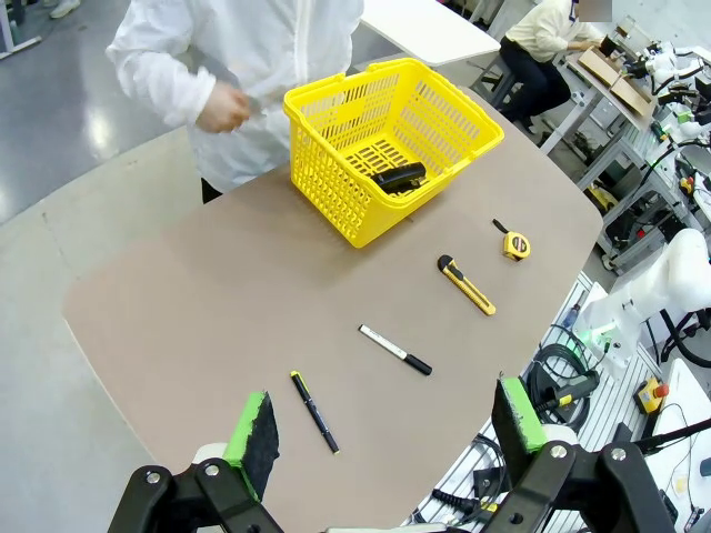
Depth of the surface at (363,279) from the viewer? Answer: About 26.9 in.
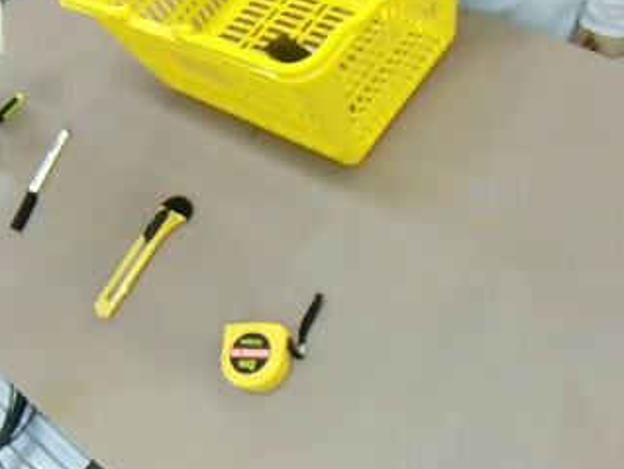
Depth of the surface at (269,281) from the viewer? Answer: About 25.9 in.
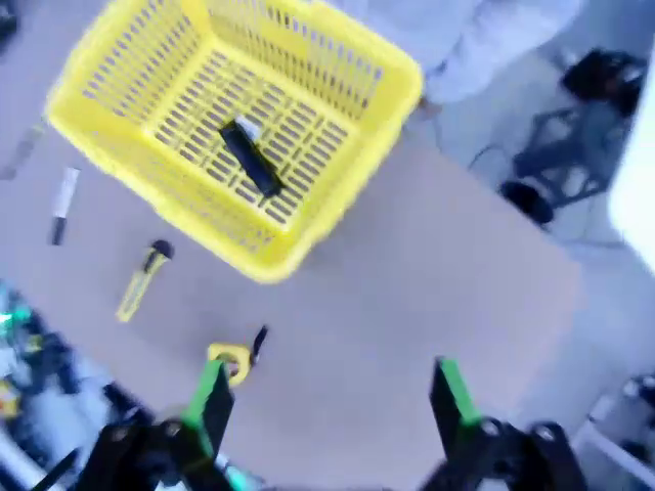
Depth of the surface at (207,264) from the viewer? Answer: About 20.5 in.
